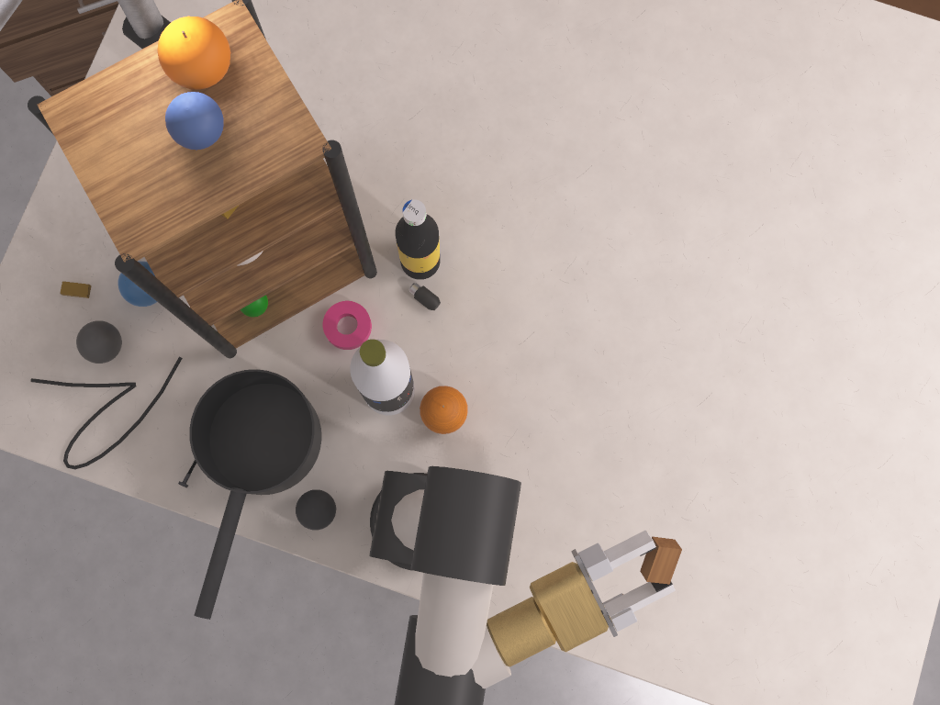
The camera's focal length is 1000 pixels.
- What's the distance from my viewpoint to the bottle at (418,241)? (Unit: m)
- 1.35 meters
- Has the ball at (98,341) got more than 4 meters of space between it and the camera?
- no
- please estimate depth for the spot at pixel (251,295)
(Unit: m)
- 1.32 meters
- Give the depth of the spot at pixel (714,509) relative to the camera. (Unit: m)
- 1.45 meters
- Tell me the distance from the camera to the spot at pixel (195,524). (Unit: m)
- 2.36 meters
